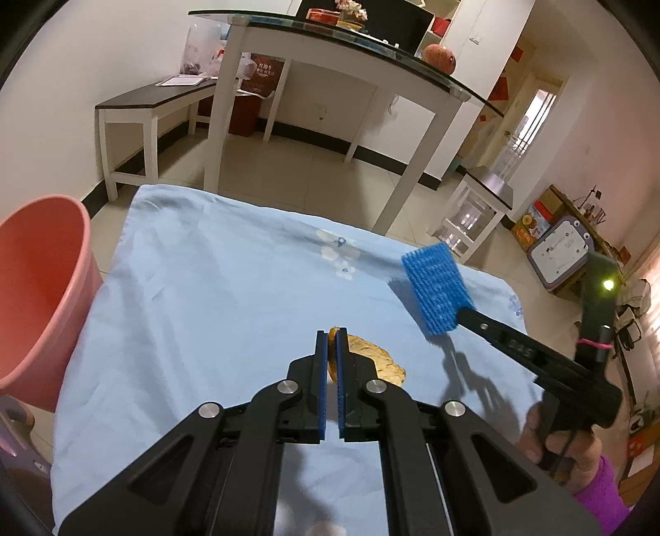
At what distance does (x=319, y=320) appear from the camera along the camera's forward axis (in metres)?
0.215

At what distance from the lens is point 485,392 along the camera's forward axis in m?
0.214

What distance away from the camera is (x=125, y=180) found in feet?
2.418

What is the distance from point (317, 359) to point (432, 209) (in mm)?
1835

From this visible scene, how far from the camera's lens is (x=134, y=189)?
858 mm

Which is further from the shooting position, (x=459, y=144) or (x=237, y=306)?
(x=459, y=144)

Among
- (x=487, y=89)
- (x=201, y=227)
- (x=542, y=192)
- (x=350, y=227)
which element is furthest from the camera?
(x=542, y=192)

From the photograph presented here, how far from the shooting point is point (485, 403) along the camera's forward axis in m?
0.205

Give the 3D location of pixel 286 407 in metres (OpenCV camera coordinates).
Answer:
(-0.014, 0.044, 0.074)

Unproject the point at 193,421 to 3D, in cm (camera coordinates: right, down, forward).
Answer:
(-4.1, 4.5, 5.8)

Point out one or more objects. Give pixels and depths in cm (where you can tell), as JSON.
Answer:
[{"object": "light blue cloth-covered table", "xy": [206, 297], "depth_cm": 18.8}, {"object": "golden-brown fruit peel", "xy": [373, 356]}, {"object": "round pink plastic bucket", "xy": [39, 297]}]

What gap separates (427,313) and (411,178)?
1.961ft

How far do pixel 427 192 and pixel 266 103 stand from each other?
1.411 m

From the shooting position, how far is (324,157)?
64.65 inches

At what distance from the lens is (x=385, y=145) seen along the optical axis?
1741mm

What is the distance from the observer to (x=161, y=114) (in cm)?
59.3

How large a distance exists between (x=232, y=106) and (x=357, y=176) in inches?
37.98

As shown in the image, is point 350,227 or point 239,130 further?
point 239,130
